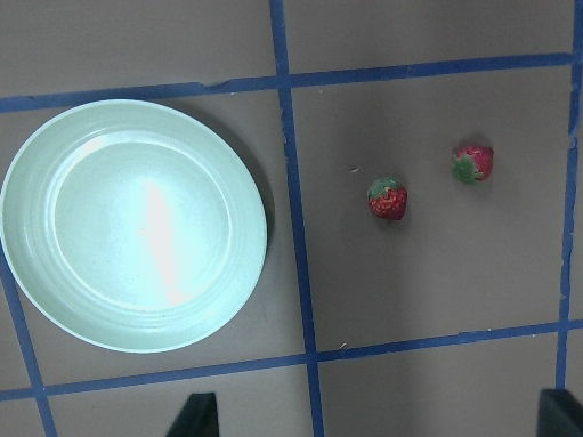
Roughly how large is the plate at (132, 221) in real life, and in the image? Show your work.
Real span ≈ 19.7 cm
Opposite edges: (1, 197), (264, 255)
Span in the image = √((264 − 1)² + (255 − 197)²) = 269 px
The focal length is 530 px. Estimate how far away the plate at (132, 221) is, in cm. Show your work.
Depth = focal length × real span / span in the image = 530 × 19.7 / 269 = 38.8 cm
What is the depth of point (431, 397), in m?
0.510
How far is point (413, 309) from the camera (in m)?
0.480
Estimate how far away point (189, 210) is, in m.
0.426
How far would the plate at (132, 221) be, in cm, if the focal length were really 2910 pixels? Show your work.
Depth = focal length × real span / span in the image = 2910 × 19.7 / 269 = 213.1 cm
